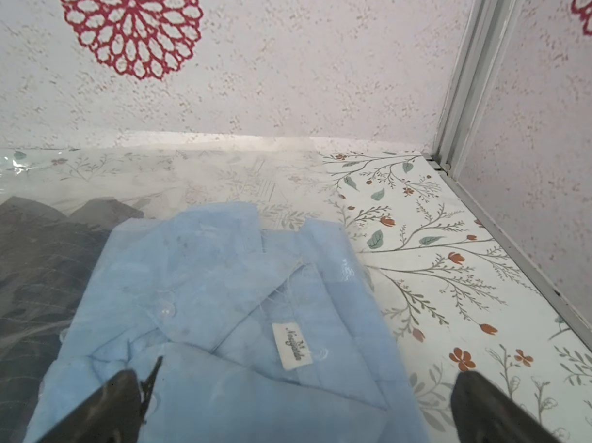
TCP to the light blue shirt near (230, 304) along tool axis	108 mm
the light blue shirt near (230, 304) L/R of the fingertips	left
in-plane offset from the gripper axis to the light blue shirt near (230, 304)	48 mm to the left / 67 mm down
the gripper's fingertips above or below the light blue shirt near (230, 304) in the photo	below
